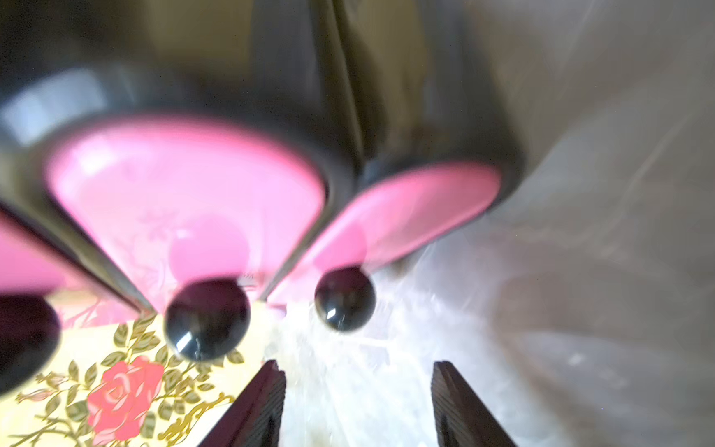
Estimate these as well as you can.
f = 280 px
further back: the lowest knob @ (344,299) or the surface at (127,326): the surface at (127,326)
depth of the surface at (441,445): 3 inches
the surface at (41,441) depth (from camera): 18 inches
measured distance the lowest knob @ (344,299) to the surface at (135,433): 25 inches
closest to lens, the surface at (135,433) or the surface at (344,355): the surface at (344,355)
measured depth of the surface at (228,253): 4 inches
